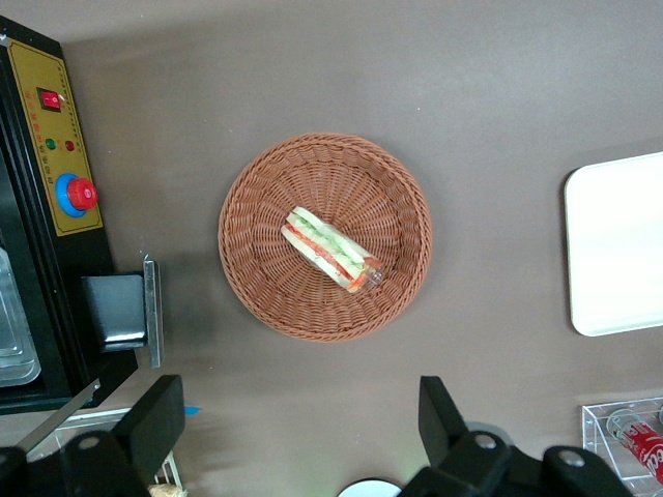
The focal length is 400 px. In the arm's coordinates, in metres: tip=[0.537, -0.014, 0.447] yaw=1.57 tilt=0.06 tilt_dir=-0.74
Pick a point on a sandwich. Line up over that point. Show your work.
Sandwich: at (329, 249)
Where the gripper would land: (333, 237)
Gap right in the picture ≈ -0.005 m
Gap up in the picture ≈ -0.014 m
Picture right, in the arm's axes = (cos(yaw), sin(yaw)) = (cos(1.57), sin(1.57)) = (0.001, 1.000)
Picture up, in the arm's axes = (-sin(yaw), cos(yaw)) = (-1.000, 0.001)
Move = gap right × picture right + gap up × picture up = -0.005 × (0.001, 1.000) + (-0.014) × (-1.000, 0.001) = (0.014, -0.005) m
Goal = tip + move = (0.537, -0.014) + (0.014, -0.005) = (0.551, -0.019) m
Distance to move = √(0.014² + (-0.005)²) = 0.015 m
Already lined up (within 0.02 m)? 0.015 < 0.02, so yes
